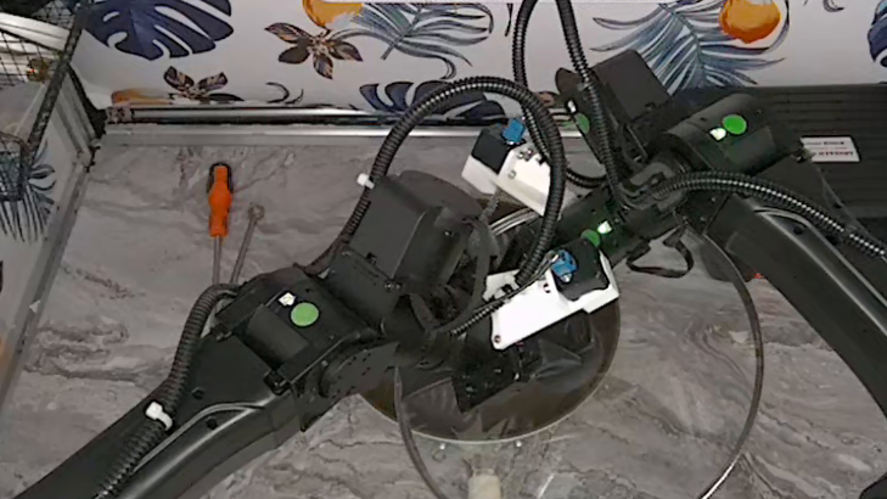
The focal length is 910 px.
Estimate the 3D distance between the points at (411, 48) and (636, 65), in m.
0.58
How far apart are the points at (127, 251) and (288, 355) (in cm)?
71.3
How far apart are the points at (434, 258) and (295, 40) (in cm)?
69.3
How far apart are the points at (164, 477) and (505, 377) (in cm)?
24.3
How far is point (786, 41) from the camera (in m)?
1.16
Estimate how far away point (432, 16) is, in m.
1.13
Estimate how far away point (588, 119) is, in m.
0.64
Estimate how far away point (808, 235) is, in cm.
53.6
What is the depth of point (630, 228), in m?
0.66
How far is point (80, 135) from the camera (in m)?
1.23
